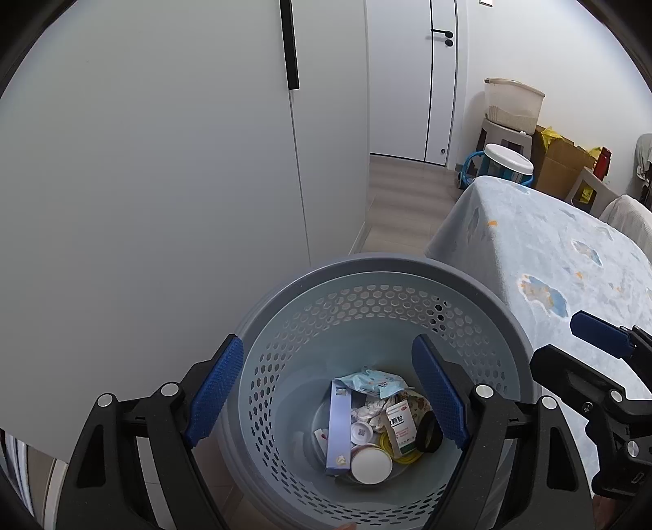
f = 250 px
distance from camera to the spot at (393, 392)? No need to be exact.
It's about 31 cm away.
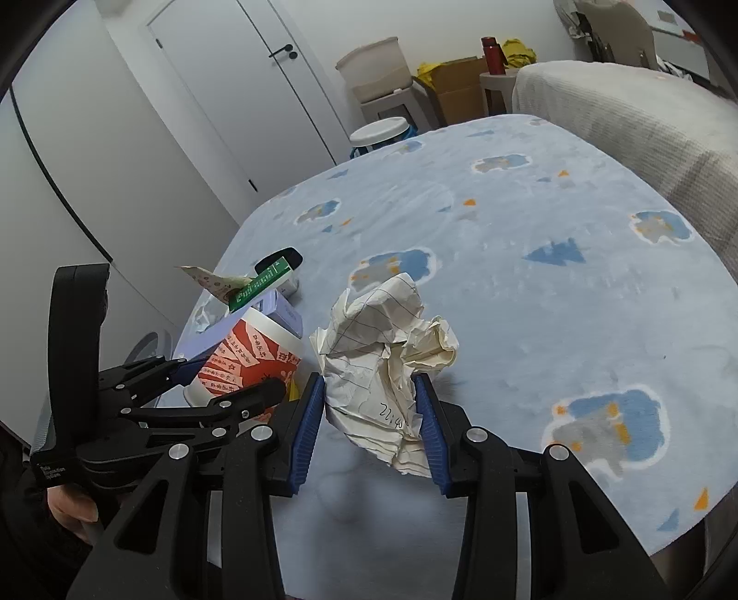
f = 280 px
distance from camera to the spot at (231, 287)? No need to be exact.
It's about 27 cm away.
